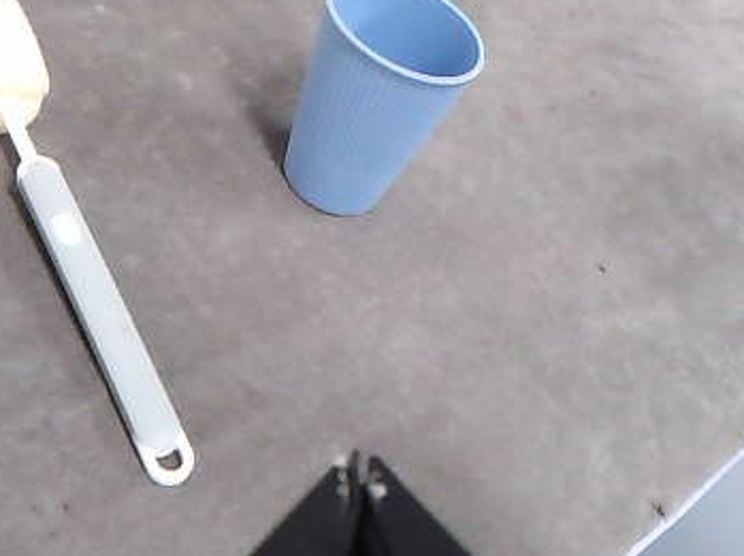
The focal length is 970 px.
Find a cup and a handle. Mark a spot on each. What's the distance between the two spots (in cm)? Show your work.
Cup: pixel (393, 111), depth ≈ 45.6 cm
Handle: pixel (126, 367), depth ≈ 39.3 cm
Offset in the image plane ≈ 16.0 cm
Depth offset = 45.6 − 39.3 = 6.3 cm
Total distance = √(offset in the image plane² + depth offset²) = √(16.0² + 6.3²) = 17.2 cm
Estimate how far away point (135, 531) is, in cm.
36.7
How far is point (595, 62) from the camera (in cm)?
74.3
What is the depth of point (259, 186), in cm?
51.6
